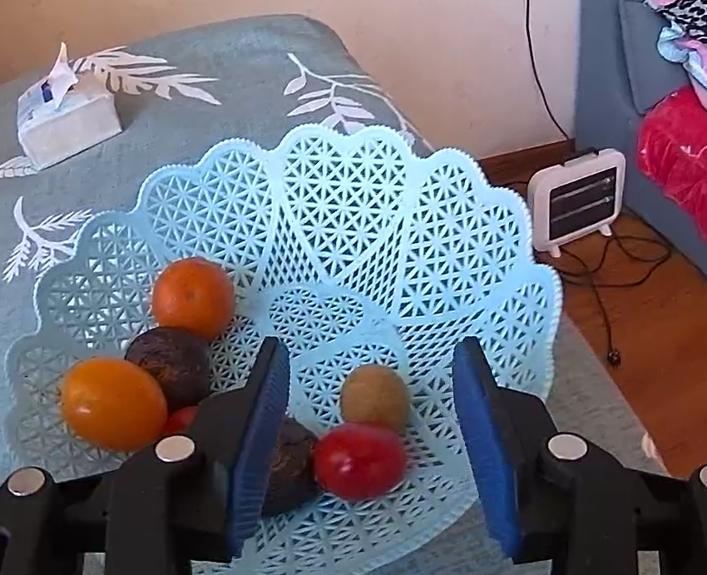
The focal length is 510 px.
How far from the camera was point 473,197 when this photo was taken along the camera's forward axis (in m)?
0.205

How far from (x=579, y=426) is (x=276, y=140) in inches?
11.16

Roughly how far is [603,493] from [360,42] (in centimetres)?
130.1

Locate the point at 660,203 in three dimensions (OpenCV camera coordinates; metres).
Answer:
(0.846, -0.210, 1.214)

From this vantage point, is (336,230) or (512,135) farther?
(512,135)

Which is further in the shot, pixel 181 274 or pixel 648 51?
pixel 648 51

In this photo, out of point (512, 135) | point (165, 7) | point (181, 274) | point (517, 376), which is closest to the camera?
point (517, 376)

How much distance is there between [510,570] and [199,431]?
0.114 m

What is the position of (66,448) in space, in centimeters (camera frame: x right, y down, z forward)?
(-10.8, 6.4, 16.6)

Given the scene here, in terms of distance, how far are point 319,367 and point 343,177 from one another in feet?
0.311

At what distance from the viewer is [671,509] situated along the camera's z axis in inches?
2.63

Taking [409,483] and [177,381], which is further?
[177,381]

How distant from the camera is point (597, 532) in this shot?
0.195 feet

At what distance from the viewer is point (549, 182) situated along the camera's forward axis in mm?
1171

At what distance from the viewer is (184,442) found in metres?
0.081

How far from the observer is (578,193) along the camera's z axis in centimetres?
121.9

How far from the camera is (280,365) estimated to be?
0.367ft

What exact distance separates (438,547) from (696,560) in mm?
109

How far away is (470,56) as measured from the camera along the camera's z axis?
1292mm

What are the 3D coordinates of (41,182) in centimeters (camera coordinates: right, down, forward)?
(-26.7, -8.1, 37.1)

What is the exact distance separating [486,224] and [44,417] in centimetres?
19.3

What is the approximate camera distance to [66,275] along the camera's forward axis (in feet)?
0.701

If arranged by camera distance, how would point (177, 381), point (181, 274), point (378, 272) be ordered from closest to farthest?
1. point (177, 381)
2. point (181, 274)
3. point (378, 272)
